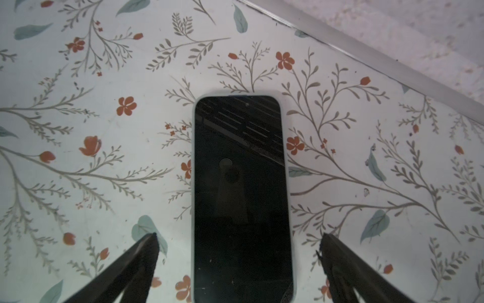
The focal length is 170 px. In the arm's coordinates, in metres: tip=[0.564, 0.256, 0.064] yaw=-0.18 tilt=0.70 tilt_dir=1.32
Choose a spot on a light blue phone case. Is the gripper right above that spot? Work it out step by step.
Light blue phone case: pixel (193, 183)
Spot straight below the gripper: (236, 229)
Gap right in the image ≈ -0.034 m
Gap up in the image ≈ 0.032 m
Image right, in the arm's axes = (cos(yaw), sin(yaw)) = (cos(-0.18), sin(-0.18)) = (0.984, -0.179)
Image up, in the arm's axes = (-sin(yaw), cos(yaw)) = (0.179, 0.984)
Move = gap right × image right + gap up × image up = -0.034 × (0.984, -0.179) + 0.032 × (0.179, 0.984) = (-0.028, 0.038) m
Goal = tip + move = (0.564, 0.256) + (-0.028, 0.038) = (0.536, 0.294) m
Distance to move = √((-0.028)² + 0.038²) = 0.047 m
Lined up (within 0.02 m)? 0.047 ≥ 0.02, so no
